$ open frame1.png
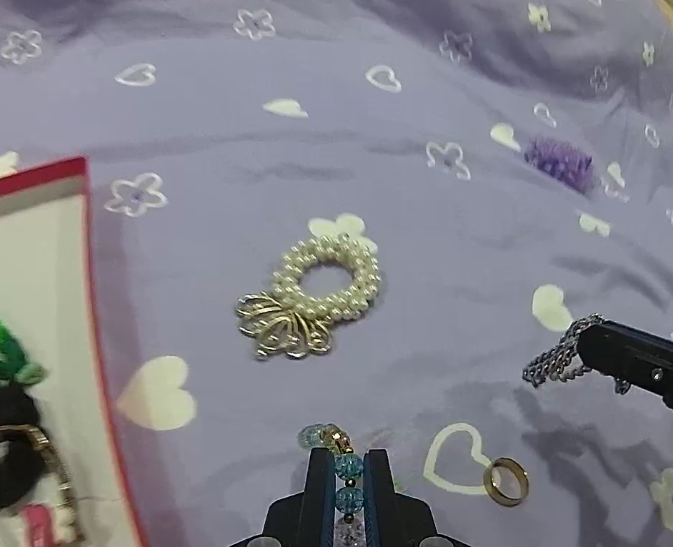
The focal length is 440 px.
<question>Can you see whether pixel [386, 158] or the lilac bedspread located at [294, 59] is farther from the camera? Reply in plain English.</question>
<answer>From the camera's viewpoint, the farther of pixel [386, 158] and the lilac bedspread located at [294, 59] is the lilac bedspread located at [294, 59].</answer>
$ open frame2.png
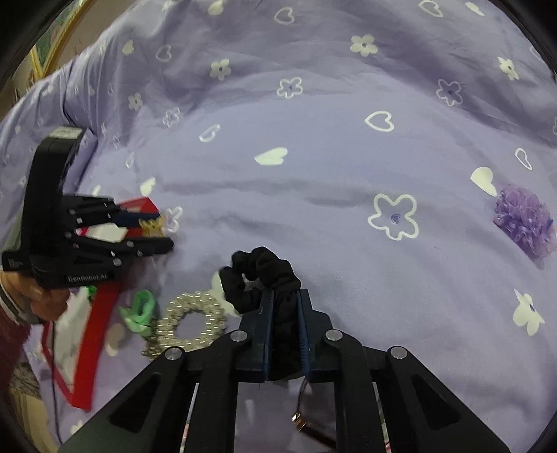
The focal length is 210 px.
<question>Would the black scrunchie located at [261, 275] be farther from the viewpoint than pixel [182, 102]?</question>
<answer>No</answer>
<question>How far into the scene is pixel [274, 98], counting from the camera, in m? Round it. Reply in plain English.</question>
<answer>The depth of pixel [274, 98] is 0.28m.</answer>
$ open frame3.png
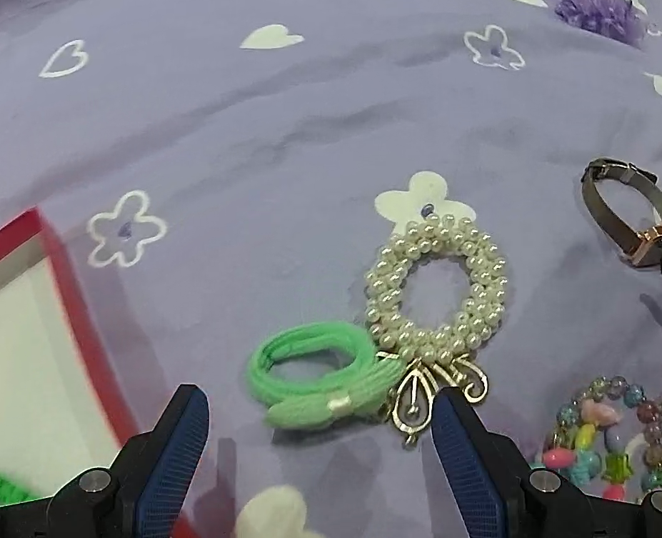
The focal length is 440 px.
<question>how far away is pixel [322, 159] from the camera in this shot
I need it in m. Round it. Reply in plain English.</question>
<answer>From where the picture was taken, pixel [322, 159] is about 0.20m away.</answer>
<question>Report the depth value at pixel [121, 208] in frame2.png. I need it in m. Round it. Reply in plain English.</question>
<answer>The depth of pixel [121, 208] in frame2.png is 0.18m.</answer>
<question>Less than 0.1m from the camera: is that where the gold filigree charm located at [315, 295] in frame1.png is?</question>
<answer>No</answer>
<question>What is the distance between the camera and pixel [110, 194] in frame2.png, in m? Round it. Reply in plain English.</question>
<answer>The camera is separated from pixel [110, 194] in frame2.png by 0.34m.</answer>
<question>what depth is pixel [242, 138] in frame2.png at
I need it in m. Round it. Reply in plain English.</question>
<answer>The distance from the camera to pixel [242, 138] in frame2.png is 0.26m.</answer>
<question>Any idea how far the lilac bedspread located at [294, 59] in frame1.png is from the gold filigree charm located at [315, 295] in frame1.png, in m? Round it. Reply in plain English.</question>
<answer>From the lilac bedspread located at [294, 59] in frame1.png to the gold filigree charm located at [315, 295] in frame1.png it is 0.29m.</answer>
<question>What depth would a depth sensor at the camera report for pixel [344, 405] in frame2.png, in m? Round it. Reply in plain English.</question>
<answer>Looking through the camera, pixel [344, 405] in frame2.png is about 0.04m away.</answer>
